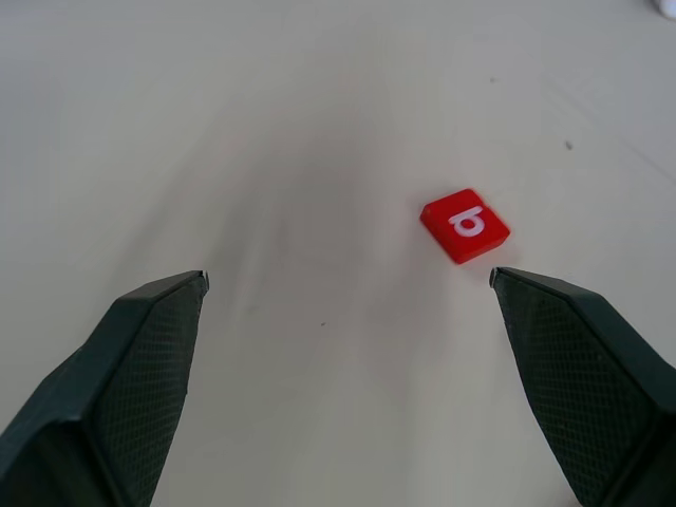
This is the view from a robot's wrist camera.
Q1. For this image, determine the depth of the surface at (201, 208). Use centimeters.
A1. 20.0

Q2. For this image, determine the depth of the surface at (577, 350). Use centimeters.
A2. 6.9

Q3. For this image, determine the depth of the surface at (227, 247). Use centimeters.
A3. 18.9

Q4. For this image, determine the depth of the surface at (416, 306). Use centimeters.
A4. 18.2

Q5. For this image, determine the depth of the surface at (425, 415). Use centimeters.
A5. 13.8

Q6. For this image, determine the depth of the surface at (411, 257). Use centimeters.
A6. 20.0

